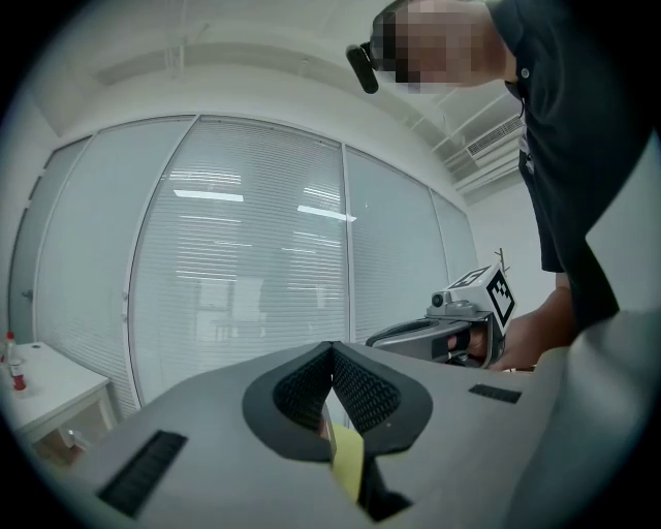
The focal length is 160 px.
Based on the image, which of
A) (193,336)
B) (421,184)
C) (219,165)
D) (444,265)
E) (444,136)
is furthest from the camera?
(444,136)

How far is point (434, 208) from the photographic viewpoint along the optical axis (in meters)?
1.39

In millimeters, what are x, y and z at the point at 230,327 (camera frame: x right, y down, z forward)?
(-427, 261, 569)

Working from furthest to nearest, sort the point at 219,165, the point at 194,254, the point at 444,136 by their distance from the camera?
the point at 444,136 → the point at 219,165 → the point at 194,254

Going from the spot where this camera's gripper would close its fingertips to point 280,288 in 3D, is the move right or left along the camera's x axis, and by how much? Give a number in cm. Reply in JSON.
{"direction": "left", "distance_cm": 24.1}

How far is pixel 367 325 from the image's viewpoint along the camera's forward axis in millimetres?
812

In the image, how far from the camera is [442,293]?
182 mm

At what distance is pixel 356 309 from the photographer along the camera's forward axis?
0.80 meters

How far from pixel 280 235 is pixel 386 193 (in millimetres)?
873

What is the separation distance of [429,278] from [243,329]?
1.27 metres

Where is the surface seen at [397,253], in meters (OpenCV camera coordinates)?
(0.443, -0.081, 1.009)

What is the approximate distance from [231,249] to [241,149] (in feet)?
2.07

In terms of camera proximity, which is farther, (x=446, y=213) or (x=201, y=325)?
(x=446, y=213)

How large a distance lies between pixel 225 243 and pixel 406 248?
1.11m

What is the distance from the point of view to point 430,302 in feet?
3.50

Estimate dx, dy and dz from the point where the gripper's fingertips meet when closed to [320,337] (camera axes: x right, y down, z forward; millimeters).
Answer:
(-61, 293, 600)

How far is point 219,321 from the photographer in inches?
21.80

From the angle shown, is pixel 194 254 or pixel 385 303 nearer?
pixel 194 254

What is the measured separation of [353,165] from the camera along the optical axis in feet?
3.38

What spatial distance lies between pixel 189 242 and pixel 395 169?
62.91 inches

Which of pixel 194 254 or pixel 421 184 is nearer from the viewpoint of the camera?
pixel 194 254

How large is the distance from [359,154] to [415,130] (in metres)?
1.56

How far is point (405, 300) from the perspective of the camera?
96.1cm

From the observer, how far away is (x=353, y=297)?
0.80m

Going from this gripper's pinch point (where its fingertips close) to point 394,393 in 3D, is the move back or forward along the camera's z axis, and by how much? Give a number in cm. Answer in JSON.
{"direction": "back", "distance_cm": 6.0}

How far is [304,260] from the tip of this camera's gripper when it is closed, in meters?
0.66

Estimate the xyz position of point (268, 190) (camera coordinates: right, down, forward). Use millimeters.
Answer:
(-336, -396, 743)
